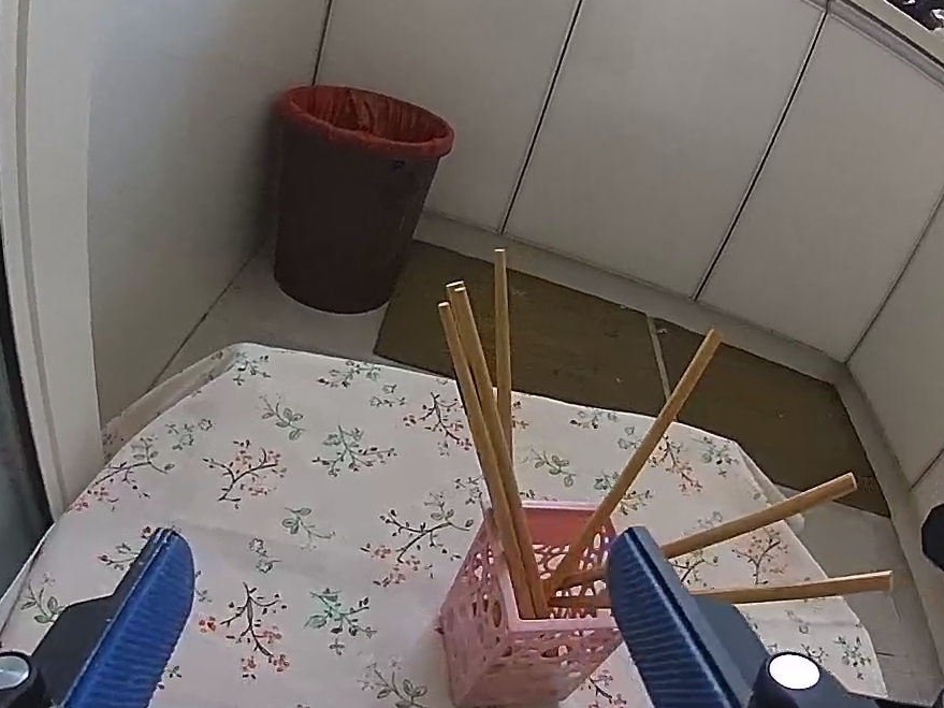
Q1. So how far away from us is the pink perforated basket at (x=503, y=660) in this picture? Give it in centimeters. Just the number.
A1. 29.8

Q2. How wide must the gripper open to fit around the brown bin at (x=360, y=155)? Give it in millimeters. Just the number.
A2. 211

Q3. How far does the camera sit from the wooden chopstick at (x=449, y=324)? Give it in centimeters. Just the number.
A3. 25.7

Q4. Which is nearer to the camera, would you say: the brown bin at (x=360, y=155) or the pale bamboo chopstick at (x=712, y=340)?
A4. pale bamboo chopstick

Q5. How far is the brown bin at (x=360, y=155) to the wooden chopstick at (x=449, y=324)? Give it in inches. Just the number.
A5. 26.2

